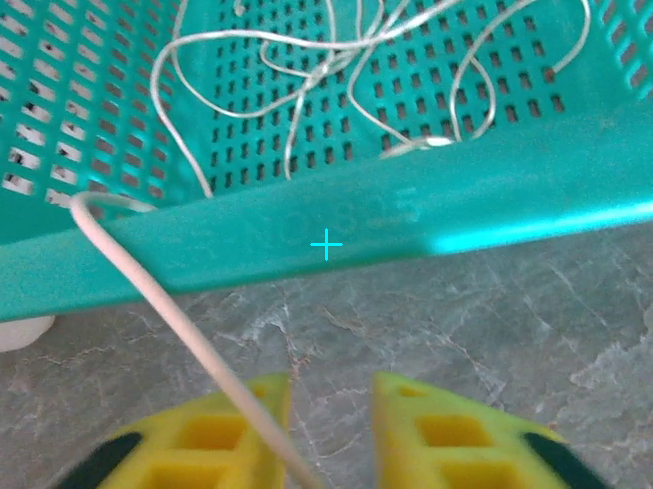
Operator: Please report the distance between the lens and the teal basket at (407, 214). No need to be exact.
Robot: About 58 millimetres
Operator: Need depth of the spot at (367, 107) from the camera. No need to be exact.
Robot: About 191 millimetres
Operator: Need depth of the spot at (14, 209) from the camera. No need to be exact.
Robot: About 135 millimetres
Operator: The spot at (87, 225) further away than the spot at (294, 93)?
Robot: No
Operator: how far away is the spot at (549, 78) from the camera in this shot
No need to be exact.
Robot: About 169 millimetres
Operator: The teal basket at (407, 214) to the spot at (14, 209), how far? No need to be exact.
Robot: About 142 millimetres
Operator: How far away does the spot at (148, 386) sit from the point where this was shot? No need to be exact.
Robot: About 181 millimetres
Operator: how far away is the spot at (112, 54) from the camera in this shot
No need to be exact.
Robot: About 192 millimetres
